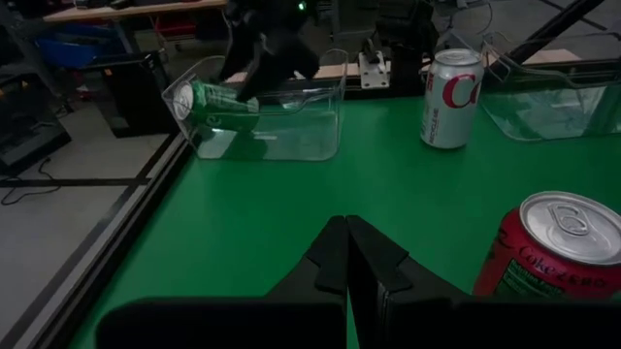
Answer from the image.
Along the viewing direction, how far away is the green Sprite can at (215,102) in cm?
45.6 centimetres or so.
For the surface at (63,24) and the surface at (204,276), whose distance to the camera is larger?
Farther: the surface at (63,24)
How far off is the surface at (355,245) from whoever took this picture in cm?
Roughly 8.4 centimetres from the viewpoint.
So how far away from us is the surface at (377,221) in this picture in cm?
It's about 36.3 centimetres away.
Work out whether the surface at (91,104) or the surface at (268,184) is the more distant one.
The surface at (91,104).
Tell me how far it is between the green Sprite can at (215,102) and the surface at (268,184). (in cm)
That's roughly 14.5 centimetres.
